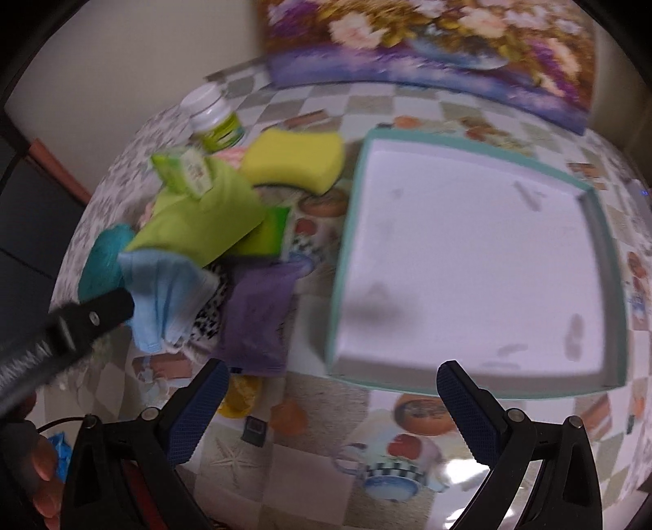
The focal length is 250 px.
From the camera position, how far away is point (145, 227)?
162 millimetres

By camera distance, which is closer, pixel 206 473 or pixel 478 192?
pixel 206 473

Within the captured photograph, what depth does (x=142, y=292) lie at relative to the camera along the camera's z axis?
13.8 centimetres

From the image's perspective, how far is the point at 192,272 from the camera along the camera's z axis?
15.3cm

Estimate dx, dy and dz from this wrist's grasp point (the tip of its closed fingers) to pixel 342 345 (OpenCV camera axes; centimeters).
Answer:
(0.8, 0.7, 5.3)

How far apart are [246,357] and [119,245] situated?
5.72 inches

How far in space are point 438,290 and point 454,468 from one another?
0.474 feet

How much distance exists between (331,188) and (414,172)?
86 mm

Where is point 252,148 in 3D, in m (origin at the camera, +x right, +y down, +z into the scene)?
(-0.081, -0.144, 0.222)

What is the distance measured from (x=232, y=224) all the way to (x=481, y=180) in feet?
0.800

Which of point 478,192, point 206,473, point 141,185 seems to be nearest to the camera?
point 206,473

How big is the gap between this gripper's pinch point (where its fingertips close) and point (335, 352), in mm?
49

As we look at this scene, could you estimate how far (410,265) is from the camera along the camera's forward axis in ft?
0.634

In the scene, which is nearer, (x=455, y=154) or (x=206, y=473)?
(x=206, y=473)

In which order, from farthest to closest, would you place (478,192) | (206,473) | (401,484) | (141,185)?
(141,185) → (478,192) → (206,473) → (401,484)

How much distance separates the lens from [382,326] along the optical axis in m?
0.182

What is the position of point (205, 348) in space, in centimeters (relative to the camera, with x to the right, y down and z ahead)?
(-11.3, 5.6, 20.2)

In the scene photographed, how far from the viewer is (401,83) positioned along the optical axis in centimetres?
29.2

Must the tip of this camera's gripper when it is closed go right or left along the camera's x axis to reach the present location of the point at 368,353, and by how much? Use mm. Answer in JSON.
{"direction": "right", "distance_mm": 27}

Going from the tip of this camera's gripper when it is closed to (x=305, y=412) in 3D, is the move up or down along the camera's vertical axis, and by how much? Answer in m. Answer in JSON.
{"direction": "down", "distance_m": 0.059}

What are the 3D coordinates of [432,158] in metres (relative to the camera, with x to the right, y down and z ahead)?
(0.108, -0.136, 0.225)

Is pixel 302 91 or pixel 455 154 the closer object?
pixel 455 154

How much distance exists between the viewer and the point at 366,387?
15.9 cm

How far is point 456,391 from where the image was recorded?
0.082m

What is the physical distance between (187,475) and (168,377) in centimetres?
10.3

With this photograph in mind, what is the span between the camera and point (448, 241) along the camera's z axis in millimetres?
194

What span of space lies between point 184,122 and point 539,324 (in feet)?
2.127
